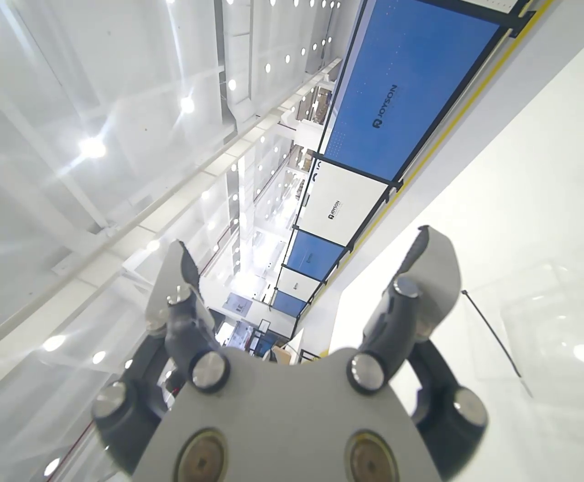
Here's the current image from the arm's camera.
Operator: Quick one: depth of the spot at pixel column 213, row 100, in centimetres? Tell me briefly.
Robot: The spot at pixel column 213, row 100 sits 403.9cm from the camera.
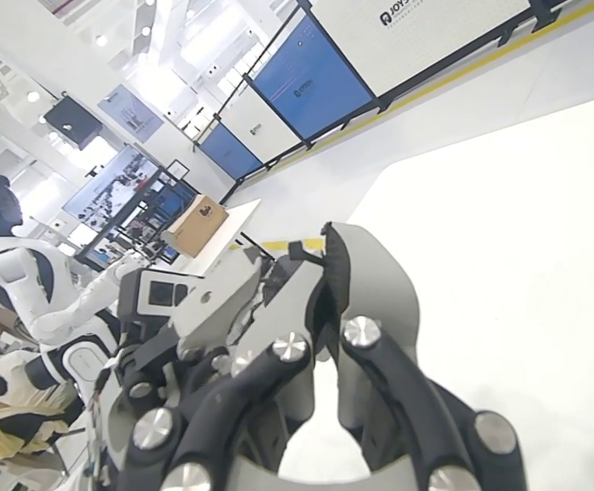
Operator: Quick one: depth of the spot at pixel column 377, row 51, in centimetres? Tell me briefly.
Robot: The spot at pixel column 377, row 51 sits 265.6cm from the camera.
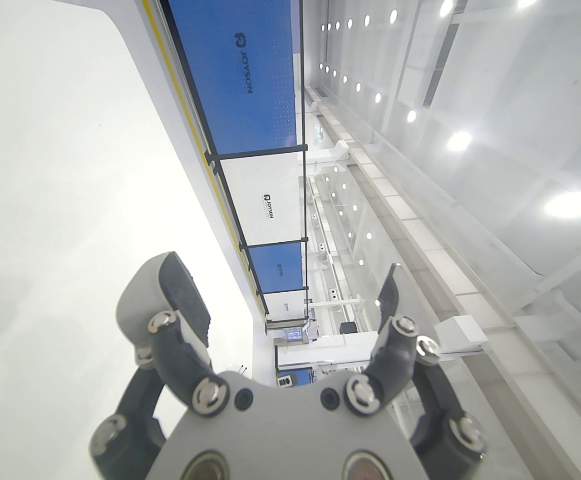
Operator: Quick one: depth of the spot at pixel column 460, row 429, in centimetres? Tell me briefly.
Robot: The spot at pixel column 460, row 429 sits 6.2cm from the camera.
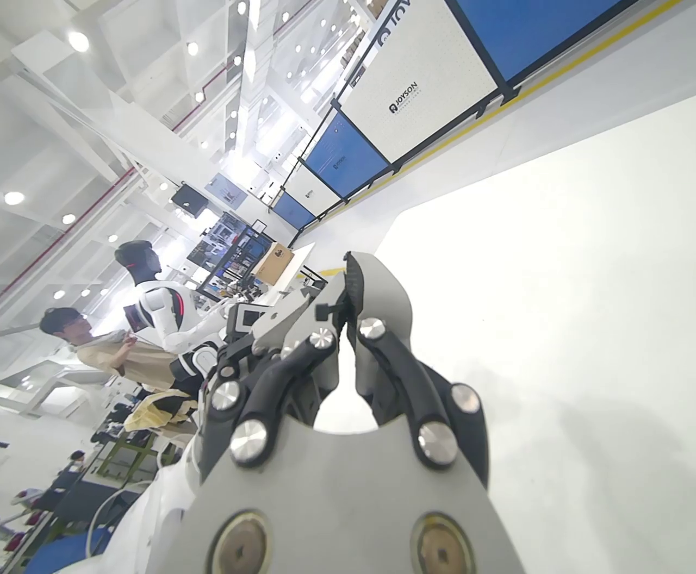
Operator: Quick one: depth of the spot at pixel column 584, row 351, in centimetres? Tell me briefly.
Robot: The spot at pixel column 584, row 351 sits 22.3cm from the camera.
